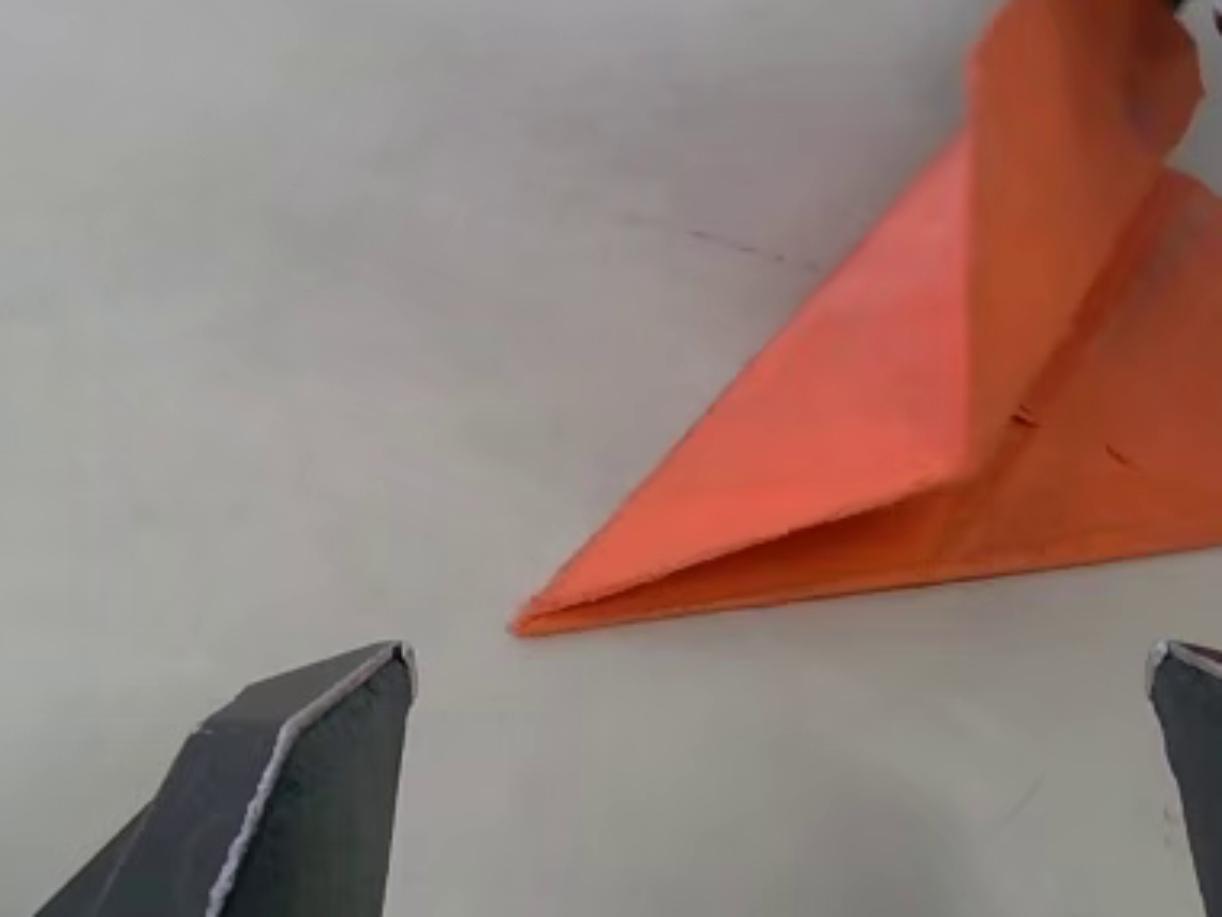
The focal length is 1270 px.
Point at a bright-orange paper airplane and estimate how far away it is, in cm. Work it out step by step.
Pixel: (1075, 365)
Edge pixels: (838, 271), (1185, 548)
Span in pixels = √((1185 − 838)² + (548 − 271)²) = 444 px
Actual span ≈ 6.0 cm
Distance = focal length × actual span / span in pixels = 1270 × 6.0 / 444 = 17.2 cm
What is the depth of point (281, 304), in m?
0.171
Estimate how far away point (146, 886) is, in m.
0.062
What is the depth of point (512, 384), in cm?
16.7
